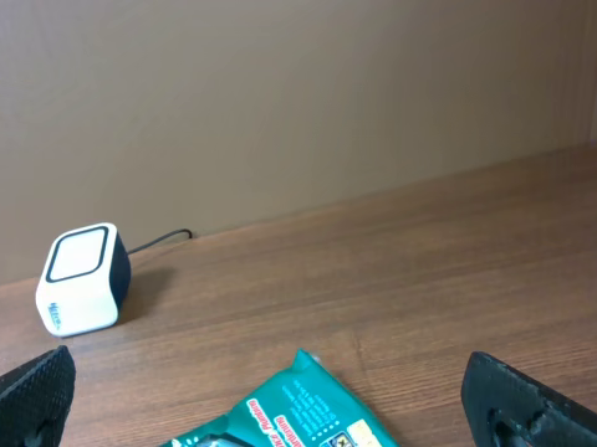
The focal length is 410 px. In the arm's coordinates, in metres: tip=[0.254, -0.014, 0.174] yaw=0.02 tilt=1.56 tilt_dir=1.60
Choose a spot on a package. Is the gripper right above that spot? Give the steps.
Package: at (301, 411)
Going straight down, the gripper lands: below the image
Offset right in the image ≈ -0.016 m
Offset up in the image ≈ 0.117 m
Image right, in the arm's axes = (cos(yaw), sin(yaw)) = (cos(0.02), sin(0.02)) = (1.000, 0.020)
Image up, in the arm's axes = (-sin(yaw), cos(yaw)) = (-0.020, 1.000)
Move = offset right * image right + offset up * image up = -0.016 * (1.000, 0.020) + 0.117 * (-0.020, 1.000) = (-0.018, 0.117) m
Goal = tip + move = (0.254, -0.014) + (-0.018, 0.117) = (0.236, 0.103) m
Length of the move = sqrt((-0.018)^2 + 0.117^2) = 0.118 m
Lined up (within 0.02 m)? 0.118 >= 0.02, so no
